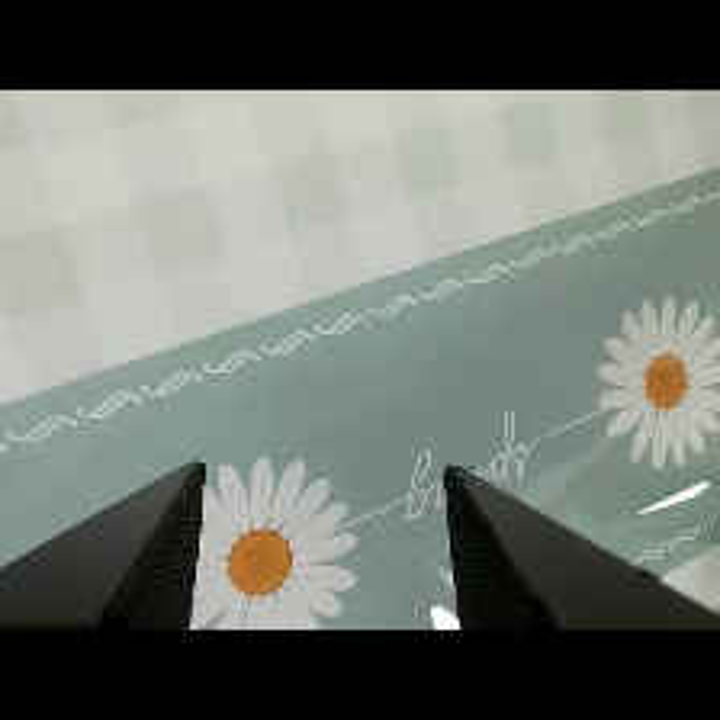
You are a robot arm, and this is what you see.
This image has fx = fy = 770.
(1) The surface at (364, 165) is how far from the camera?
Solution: 0.445 m
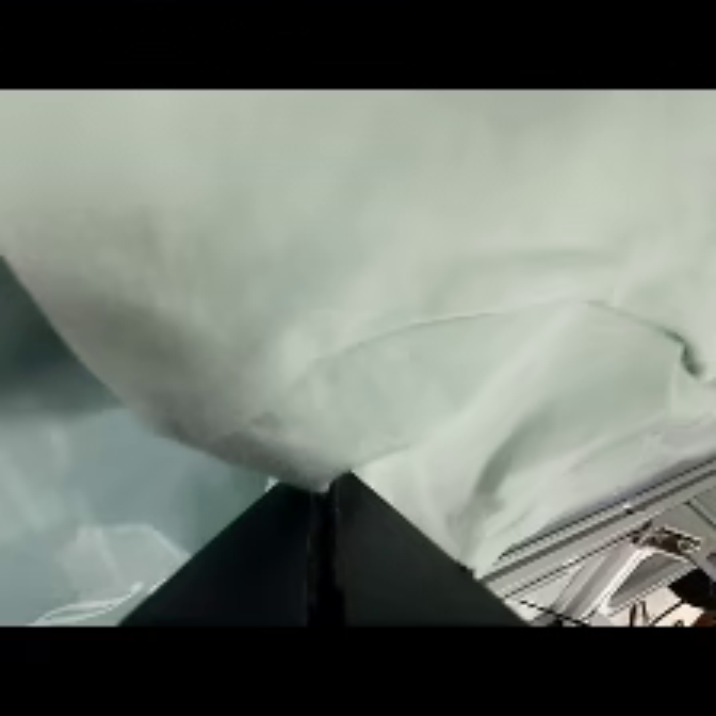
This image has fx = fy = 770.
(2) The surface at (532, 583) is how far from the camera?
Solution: 0.407 m
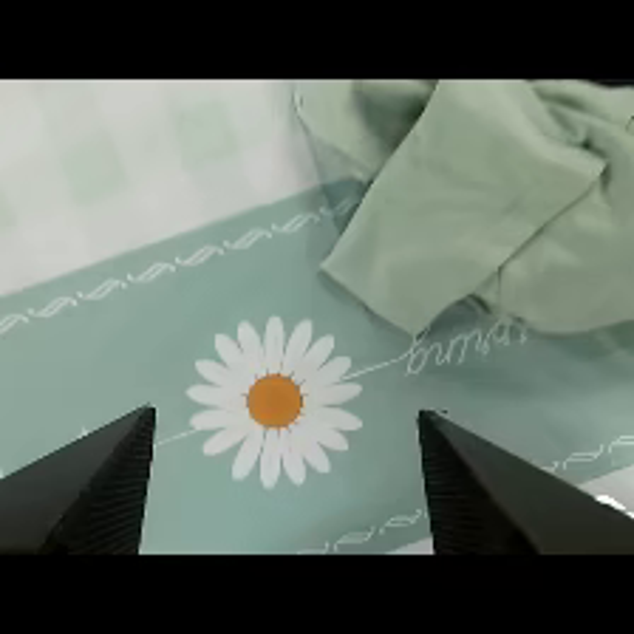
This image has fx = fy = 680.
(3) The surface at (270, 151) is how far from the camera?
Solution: 0.451 m
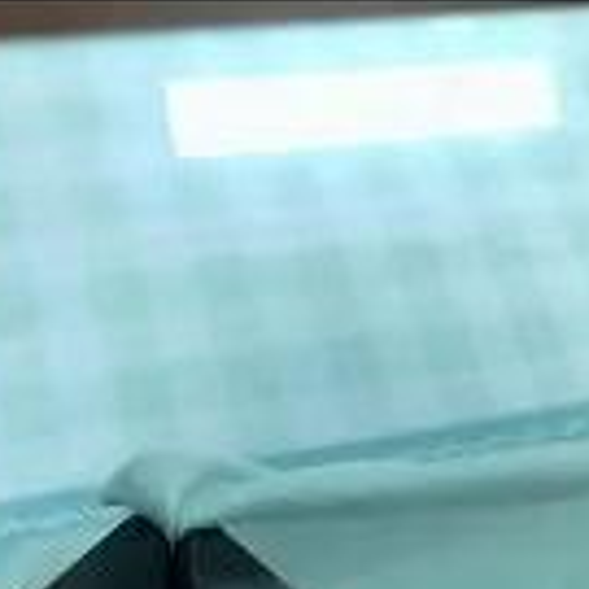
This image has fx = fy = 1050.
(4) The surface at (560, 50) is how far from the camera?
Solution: 0.969 m
